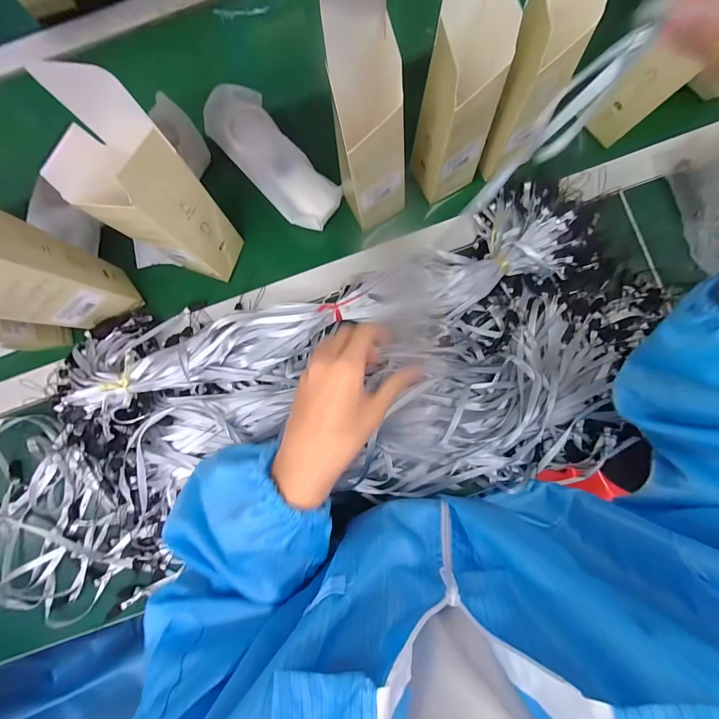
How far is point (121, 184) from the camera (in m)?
0.289
